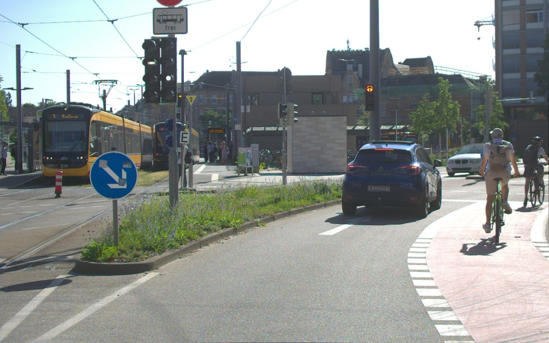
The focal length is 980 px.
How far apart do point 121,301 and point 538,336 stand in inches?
158

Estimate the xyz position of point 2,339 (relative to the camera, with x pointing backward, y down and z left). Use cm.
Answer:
(-782, 136, 216)

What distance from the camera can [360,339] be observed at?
313 inches

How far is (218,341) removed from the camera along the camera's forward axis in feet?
25.7

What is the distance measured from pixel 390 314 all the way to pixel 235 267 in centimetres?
350

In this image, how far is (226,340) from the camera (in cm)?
785

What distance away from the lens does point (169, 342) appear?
25.6 ft

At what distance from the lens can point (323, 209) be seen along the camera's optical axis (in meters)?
22.2

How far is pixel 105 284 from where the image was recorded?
11.7 metres

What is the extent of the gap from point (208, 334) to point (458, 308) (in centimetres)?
262

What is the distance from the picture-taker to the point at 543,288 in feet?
35.6

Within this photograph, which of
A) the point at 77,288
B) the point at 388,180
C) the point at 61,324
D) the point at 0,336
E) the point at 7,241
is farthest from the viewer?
the point at 388,180

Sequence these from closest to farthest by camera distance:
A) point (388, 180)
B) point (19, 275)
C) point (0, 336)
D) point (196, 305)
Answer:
point (0, 336), point (196, 305), point (19, 275), point (388, 180)

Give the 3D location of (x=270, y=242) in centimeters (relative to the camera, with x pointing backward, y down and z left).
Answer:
(-1537, 116, 3)

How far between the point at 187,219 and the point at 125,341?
8.14 metres

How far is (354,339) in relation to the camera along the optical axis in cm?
806

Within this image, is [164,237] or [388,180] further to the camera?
[388,180]

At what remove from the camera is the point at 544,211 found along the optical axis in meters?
22.5

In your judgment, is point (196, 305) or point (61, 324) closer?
point (61, 324)

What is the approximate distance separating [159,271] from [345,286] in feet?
7.81

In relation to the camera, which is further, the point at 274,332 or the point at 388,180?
the point at 388,180

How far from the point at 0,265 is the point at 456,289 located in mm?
5813

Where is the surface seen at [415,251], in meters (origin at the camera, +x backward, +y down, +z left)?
(-14.31, 1.21, -2.09)
